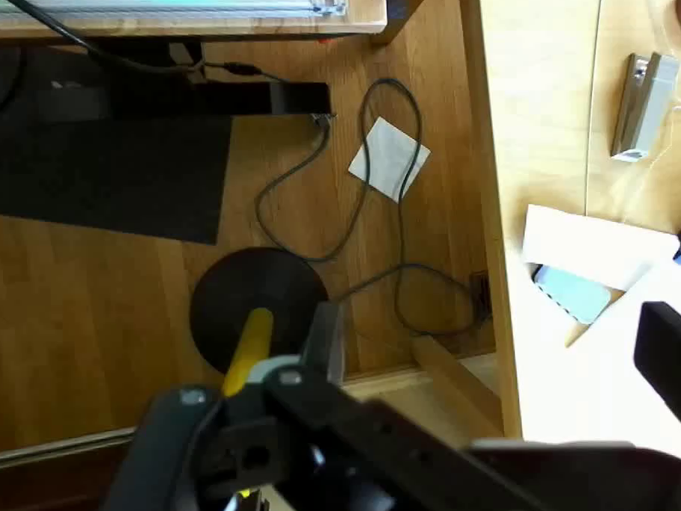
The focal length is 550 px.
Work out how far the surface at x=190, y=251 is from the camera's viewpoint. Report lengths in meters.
1.512
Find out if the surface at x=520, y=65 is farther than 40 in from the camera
no
